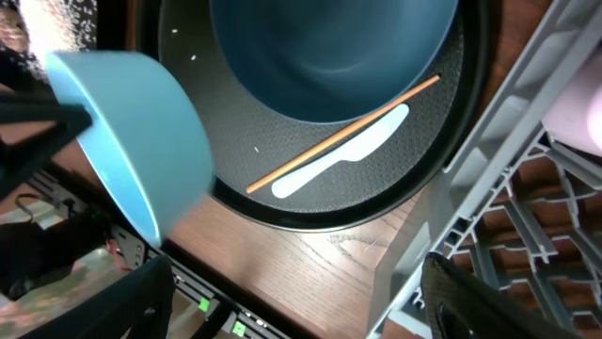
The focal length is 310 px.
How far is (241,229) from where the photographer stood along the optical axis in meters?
0.410

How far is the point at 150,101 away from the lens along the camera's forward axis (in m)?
0.158

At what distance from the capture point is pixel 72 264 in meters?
0.431

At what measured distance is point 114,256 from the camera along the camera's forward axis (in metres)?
0.490

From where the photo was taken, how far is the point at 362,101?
26.6 cm

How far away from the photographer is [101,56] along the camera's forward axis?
0.530 feet

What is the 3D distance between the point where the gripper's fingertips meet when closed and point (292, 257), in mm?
308

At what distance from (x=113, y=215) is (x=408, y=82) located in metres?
0.473

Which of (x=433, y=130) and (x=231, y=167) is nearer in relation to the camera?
(x=433, y=130)

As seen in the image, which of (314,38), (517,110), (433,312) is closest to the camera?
(433,312)

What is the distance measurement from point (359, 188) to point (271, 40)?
17.6 centimetres

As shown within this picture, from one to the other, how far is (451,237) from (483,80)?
14.6cm

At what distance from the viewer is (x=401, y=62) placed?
254mm

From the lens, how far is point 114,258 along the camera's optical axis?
1.611 feet

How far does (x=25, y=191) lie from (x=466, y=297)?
684 mm

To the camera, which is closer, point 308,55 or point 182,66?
point 308,55

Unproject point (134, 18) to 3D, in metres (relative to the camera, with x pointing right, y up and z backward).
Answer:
(-0.199, 0.181, -0.366)

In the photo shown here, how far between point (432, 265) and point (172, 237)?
0.451m

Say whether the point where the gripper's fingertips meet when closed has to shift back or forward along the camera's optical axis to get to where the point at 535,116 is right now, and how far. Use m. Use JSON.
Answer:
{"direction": "forward", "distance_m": 0.071}

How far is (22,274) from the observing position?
1.197 ft

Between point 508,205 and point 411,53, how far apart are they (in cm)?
15.2

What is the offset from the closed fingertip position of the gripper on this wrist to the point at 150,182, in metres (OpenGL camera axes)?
(-0.071, 0.028, -0.053)

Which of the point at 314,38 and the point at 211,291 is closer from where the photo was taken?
the point at 314,38

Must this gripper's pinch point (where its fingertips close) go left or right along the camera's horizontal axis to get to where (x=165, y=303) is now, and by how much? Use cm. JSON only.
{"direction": "left", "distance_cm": 4.0}

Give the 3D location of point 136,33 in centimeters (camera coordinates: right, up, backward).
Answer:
(-18.5, 15.4, -34.7)

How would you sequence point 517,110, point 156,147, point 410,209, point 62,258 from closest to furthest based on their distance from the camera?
point 156,147 → point 517,110 → point 410,209 → point 62,258

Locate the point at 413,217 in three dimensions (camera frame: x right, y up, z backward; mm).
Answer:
(110, -48, -292)
